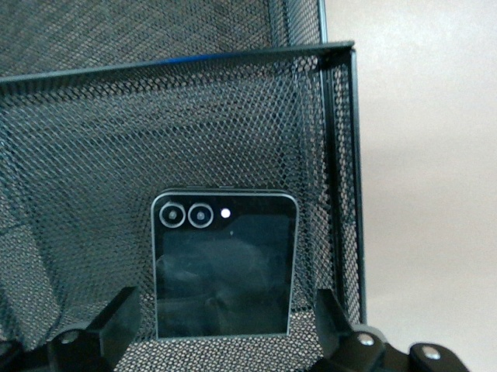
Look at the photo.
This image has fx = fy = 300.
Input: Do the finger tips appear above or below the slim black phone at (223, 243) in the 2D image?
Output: below
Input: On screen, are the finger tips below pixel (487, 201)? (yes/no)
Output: yes
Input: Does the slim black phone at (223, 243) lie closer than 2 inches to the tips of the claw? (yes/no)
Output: yes
